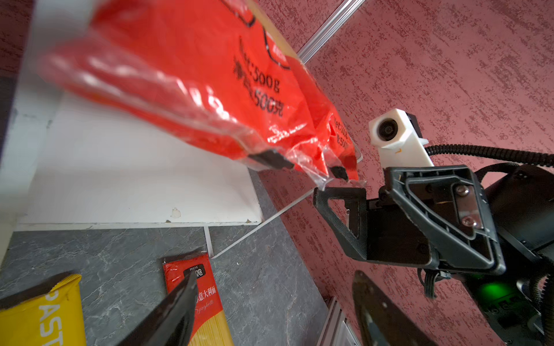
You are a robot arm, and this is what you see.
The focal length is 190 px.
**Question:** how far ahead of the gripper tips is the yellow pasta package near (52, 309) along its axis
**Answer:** 6.5 centimetres

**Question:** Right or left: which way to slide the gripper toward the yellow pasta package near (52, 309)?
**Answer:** left

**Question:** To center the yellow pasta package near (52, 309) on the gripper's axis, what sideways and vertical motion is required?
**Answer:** left by 24.7 centimetres, down by 13.7 centimetres

